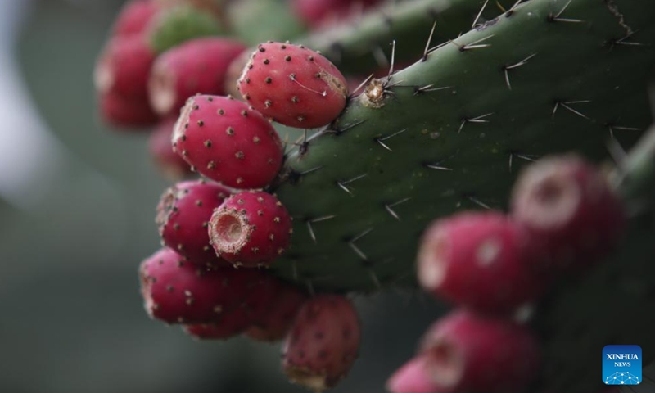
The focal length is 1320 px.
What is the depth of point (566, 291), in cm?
54.1
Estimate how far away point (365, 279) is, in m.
0.747
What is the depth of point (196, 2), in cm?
103.4
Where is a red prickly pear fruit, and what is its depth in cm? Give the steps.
Pixel: (193, 289)
Endpoints: (141, 286), (265, 291)
Size in pixels = √((265 - 141)² + (291 - 286)²) = 124 px
Physical size ≈ 6.6 cm
Depth = focal length × physical size / size in pixels = 1320 × 6.6 / 124 = 70.3 cm
